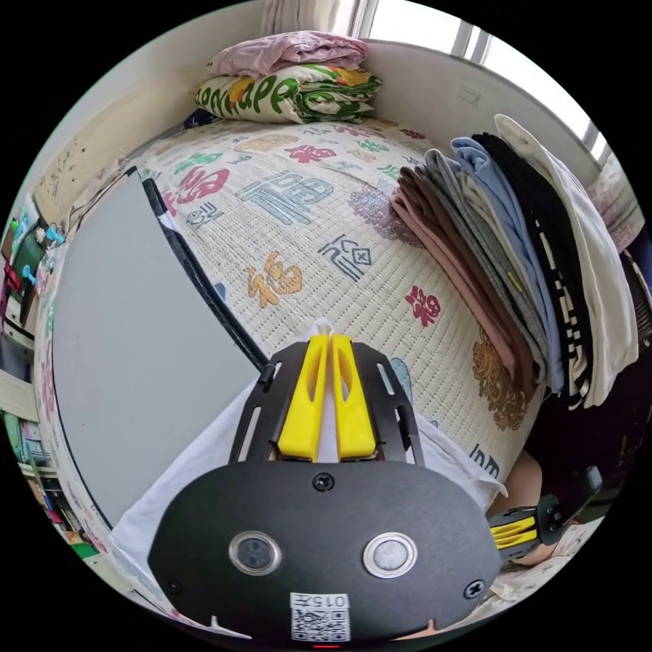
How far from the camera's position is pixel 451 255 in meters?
0.445

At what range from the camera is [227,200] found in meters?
0.510

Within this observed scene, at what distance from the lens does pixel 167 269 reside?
396 millimetres

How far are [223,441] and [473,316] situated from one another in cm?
68.0

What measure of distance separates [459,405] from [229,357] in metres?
0.540

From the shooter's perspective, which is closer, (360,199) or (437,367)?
(437,367)

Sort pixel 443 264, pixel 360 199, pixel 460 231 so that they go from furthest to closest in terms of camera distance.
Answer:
pixel 360 199 > pixel 443 264 > pixel 460 231

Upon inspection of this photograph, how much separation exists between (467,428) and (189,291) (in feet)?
2.518

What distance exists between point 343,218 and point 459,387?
0.573 metres

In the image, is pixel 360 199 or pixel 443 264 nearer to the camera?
pixel 443 264

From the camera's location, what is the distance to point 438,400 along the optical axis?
0.389 m

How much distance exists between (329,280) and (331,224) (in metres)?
0.201

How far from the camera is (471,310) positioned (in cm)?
45.2

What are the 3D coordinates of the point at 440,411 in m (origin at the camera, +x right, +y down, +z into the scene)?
(0.264, 0.184, 0.382)

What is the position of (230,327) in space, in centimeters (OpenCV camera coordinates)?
(-20.3, -1.2, 37.0)

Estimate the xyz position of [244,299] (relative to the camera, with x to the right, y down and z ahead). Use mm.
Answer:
(-188, -76, 407)

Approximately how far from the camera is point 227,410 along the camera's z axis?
32.0 cm

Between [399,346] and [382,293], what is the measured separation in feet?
0.439

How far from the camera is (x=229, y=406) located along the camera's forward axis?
1.060ft

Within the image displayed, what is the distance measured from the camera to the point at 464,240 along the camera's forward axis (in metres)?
0.401

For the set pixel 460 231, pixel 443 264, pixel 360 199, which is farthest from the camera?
pixel 360 199

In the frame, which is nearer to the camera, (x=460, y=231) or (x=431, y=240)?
(x=460, y=231)

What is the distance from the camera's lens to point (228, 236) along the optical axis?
0.462 metres
